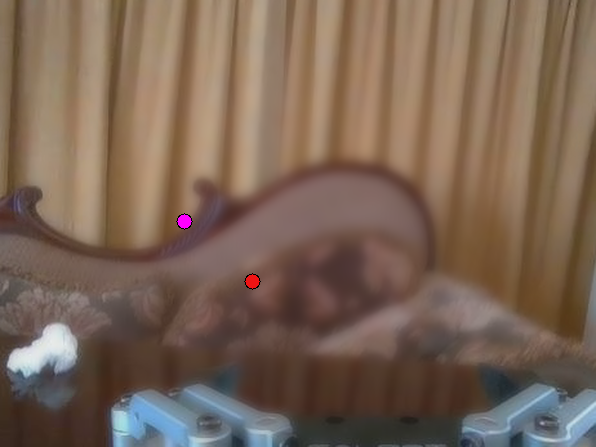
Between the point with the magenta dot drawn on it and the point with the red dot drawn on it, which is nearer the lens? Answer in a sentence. It's the point with the red dot drawn on it.
